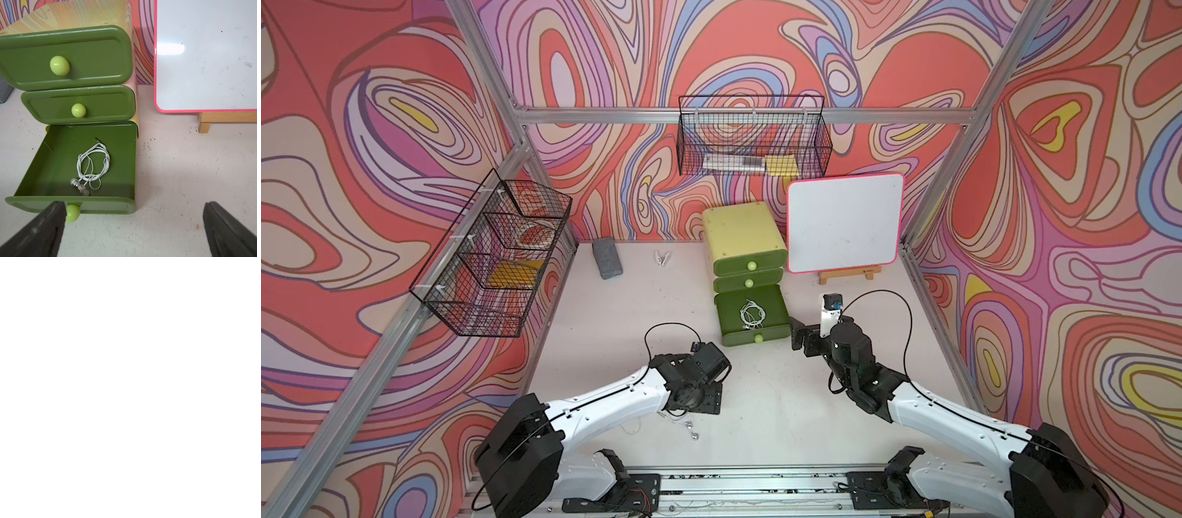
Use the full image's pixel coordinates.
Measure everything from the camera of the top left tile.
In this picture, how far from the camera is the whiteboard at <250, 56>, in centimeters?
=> Approx. 26.9 cm.
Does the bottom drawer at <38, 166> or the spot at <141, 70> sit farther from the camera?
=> The spot at <141, 70>.
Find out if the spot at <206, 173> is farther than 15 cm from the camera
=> Yes.
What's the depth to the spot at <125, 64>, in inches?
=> Approx. 8.5 in.
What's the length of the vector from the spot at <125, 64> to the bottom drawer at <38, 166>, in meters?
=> Approx. 0.252 m.
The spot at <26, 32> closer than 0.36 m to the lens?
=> Yes.
